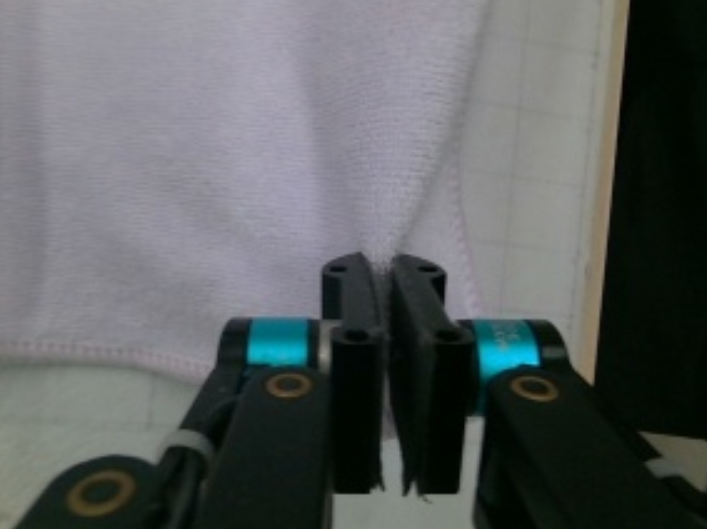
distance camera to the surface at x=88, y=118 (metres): 0.13
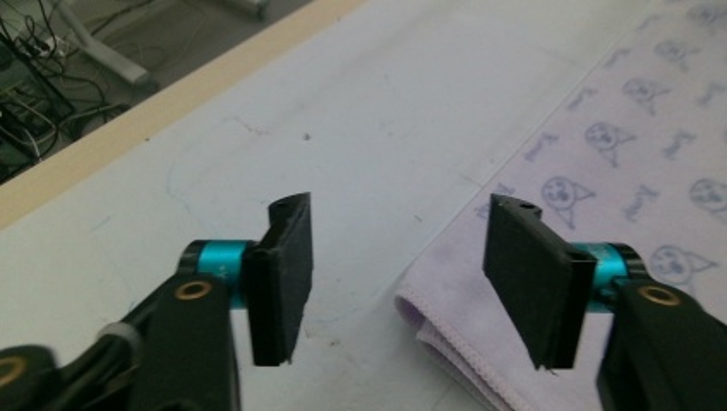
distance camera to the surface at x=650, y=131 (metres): 0.24
